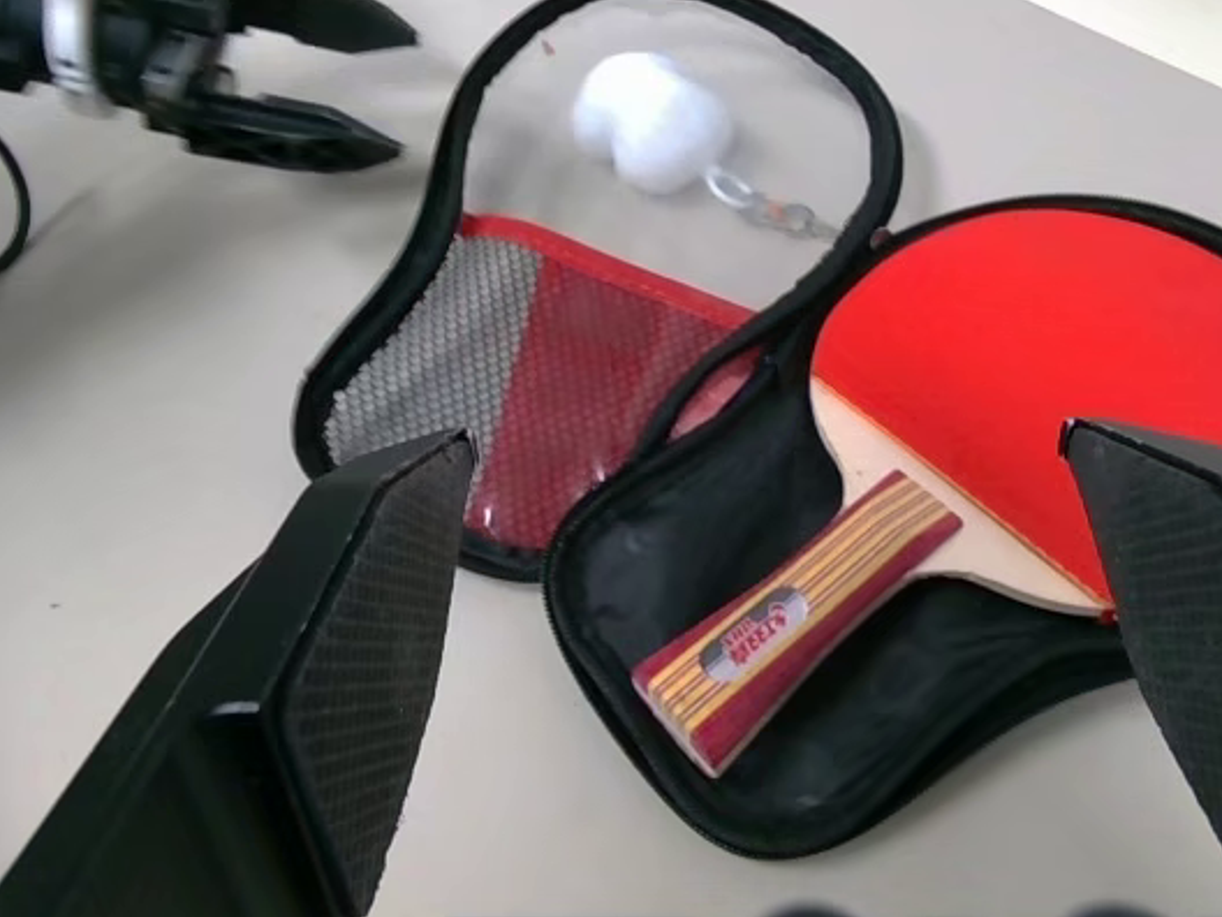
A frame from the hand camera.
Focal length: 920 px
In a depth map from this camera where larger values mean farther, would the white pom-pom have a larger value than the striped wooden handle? yes
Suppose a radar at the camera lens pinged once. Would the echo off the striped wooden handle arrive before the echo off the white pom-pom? yes
